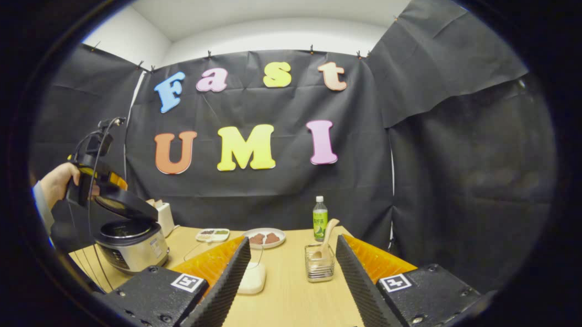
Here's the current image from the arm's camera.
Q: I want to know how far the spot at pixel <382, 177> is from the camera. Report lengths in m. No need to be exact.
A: around 1.01 m
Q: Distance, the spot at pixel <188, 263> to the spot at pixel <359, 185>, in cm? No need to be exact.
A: around 107 cm
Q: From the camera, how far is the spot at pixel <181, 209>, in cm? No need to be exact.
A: around 92 cm
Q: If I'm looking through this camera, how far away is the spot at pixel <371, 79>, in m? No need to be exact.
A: around 1.09 m
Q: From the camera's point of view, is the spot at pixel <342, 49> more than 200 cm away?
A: no
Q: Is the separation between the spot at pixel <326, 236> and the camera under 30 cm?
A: no
